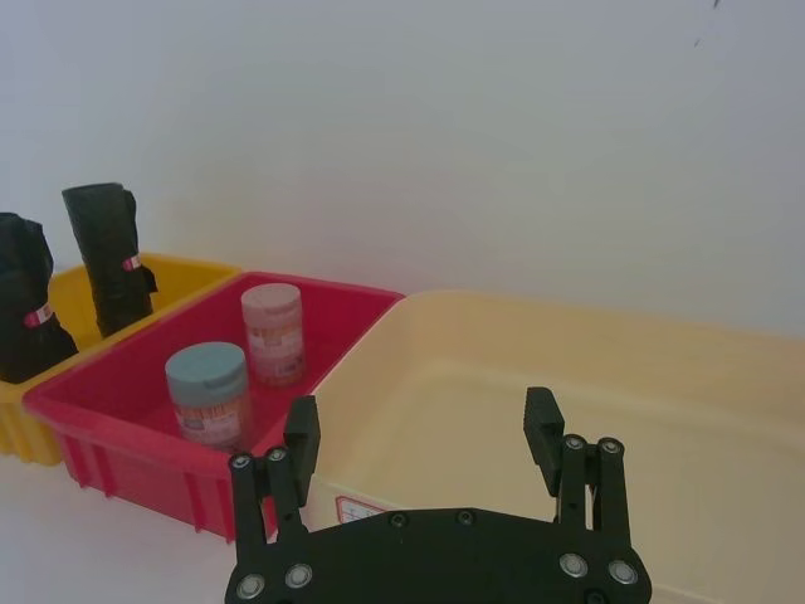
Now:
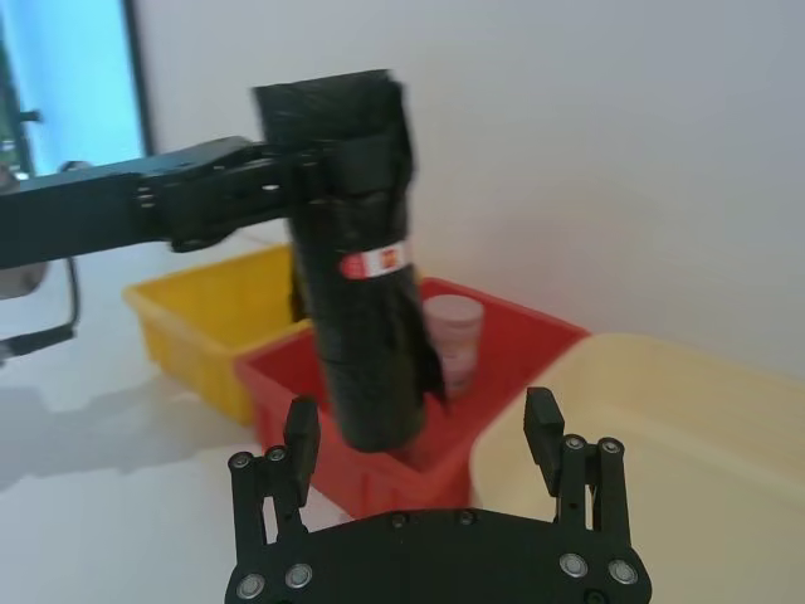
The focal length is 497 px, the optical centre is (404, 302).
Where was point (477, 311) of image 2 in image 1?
[294, 295]
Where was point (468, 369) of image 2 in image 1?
[296, 353]
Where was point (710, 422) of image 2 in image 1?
[511, 351]
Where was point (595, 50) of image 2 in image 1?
[357, 34]
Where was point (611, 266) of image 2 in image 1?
[412, 232]
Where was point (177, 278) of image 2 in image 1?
out of view
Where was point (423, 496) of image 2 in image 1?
hidden
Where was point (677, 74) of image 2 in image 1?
[429, 52]
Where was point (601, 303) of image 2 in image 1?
[411, 268]
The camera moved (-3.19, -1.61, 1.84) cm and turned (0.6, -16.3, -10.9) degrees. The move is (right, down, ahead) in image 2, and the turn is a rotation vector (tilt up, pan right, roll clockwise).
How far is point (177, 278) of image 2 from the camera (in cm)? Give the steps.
Same point in image 1: out of view, so can't triangulate
Depth by eye: about 46.9 cm
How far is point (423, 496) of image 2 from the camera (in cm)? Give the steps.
Same point in image 1: hidden, so can't triangulate
Depth by eye: about 25.0 cm
